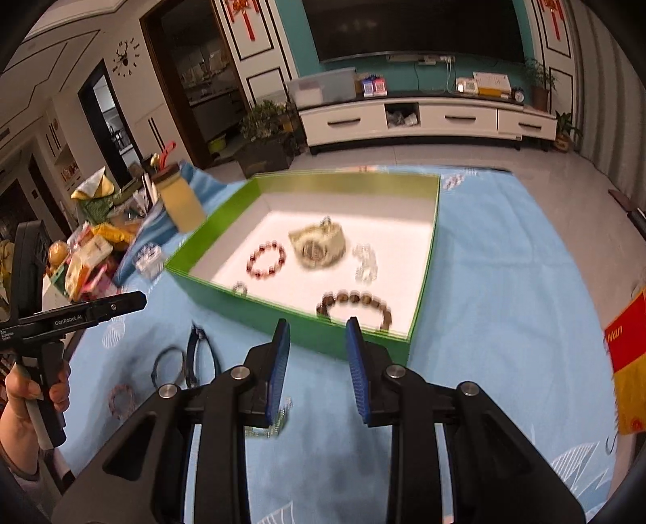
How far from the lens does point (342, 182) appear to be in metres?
0.312

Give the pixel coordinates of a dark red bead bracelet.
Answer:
[267,260]

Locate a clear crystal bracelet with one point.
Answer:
(365, 262)

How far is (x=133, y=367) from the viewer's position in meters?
0.242

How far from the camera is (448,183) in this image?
1.196 feet

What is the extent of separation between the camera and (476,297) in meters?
0.212

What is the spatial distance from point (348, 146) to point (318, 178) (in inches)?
62.89

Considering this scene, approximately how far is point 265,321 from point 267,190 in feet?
0.789

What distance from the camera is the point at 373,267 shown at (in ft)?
0.895

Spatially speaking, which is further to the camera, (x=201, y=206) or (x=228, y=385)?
(x=201, y=206)

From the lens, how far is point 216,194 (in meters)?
0.541

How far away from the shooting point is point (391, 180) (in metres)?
0.278

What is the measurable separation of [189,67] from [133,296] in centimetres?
453.0

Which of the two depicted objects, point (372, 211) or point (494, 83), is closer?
point (372, 211)

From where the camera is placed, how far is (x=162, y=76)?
5.258 feet

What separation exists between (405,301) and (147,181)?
0.550m

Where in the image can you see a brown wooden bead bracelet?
[355, 300]

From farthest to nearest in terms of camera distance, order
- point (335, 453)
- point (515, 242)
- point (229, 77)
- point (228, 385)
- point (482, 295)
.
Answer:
point (229, 77) → point (515, 242) → point (482, 295) → point (335, 453) → point (228, 385)

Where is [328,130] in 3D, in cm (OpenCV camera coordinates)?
(6.9, -94.4, 160.9)

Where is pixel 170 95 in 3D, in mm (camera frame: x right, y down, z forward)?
(-1541, -1725, 1788)

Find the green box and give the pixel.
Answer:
(290, 325)
